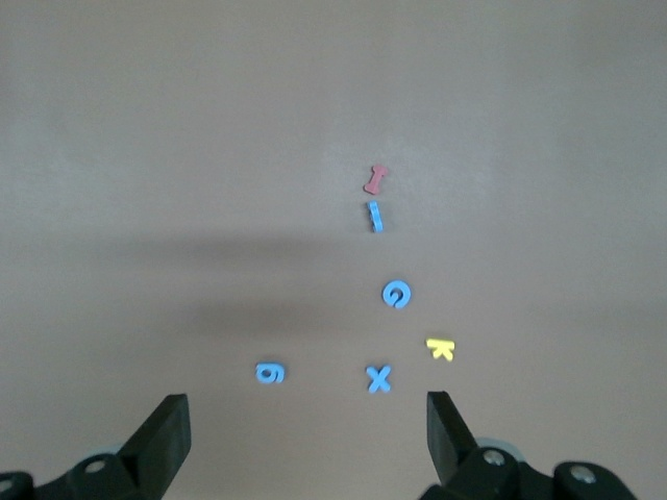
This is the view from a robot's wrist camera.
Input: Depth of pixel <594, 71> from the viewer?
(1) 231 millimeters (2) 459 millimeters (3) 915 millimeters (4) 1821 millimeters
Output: 2
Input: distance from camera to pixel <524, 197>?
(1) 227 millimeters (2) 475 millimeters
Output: 2
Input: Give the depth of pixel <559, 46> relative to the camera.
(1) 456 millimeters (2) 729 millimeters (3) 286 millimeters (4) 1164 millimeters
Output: 1
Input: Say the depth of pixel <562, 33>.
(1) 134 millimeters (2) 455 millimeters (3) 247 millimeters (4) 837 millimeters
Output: 2
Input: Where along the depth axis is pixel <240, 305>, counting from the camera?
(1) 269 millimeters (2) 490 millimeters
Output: 2
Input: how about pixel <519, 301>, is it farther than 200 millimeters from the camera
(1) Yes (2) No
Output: 1
